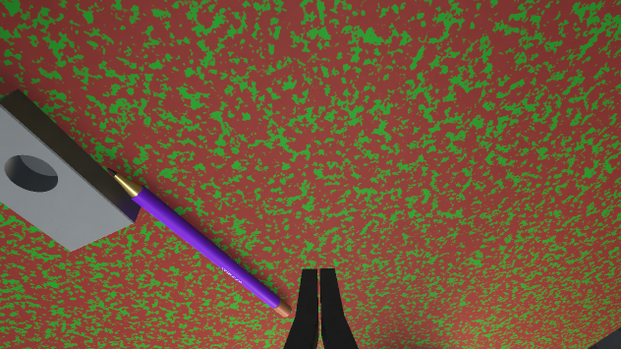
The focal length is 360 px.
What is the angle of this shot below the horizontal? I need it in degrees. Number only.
53

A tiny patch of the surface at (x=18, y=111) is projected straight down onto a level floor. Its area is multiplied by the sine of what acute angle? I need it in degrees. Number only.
1

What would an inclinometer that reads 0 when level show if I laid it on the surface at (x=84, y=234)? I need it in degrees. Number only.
0

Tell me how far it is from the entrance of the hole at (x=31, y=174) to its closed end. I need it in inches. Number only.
0.4

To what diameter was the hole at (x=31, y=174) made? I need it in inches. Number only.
0.7

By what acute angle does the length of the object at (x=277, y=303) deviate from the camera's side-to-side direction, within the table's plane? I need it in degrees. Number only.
59

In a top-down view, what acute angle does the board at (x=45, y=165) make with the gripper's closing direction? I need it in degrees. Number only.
67

